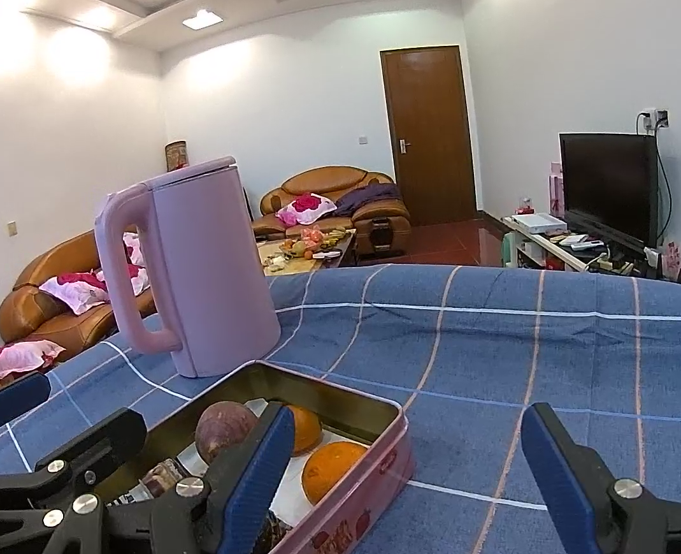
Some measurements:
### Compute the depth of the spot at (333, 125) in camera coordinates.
Depth: 4.02 metres.

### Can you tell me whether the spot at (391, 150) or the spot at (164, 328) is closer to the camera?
The spot at (164, 328) is closer to the camera.

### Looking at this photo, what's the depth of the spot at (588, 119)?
Approximately 1.65 metres.

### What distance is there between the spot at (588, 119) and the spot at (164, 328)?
My estimate is 2.14 metres.

